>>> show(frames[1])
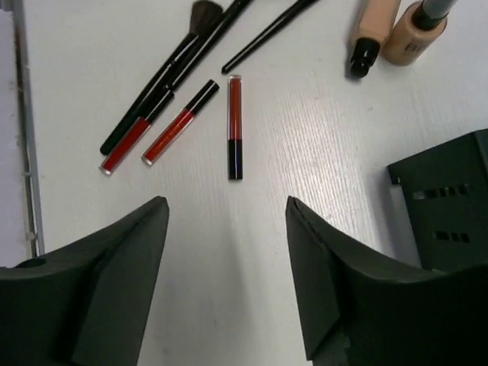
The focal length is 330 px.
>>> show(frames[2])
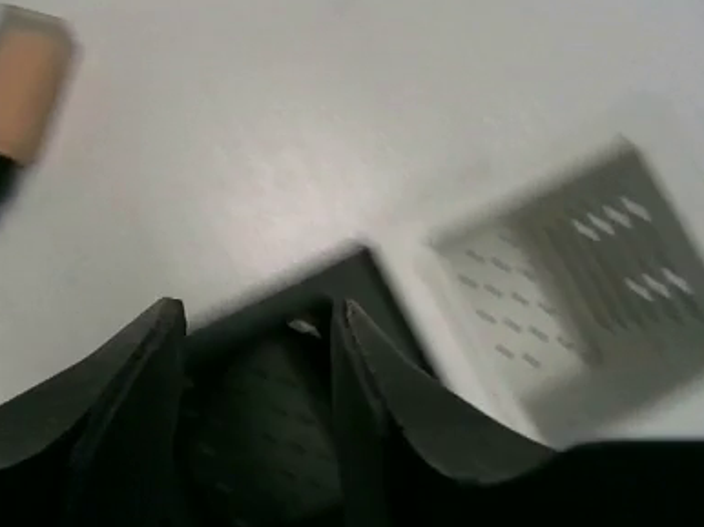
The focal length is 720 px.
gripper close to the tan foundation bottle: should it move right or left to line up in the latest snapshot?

left

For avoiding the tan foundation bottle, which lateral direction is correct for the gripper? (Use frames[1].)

left

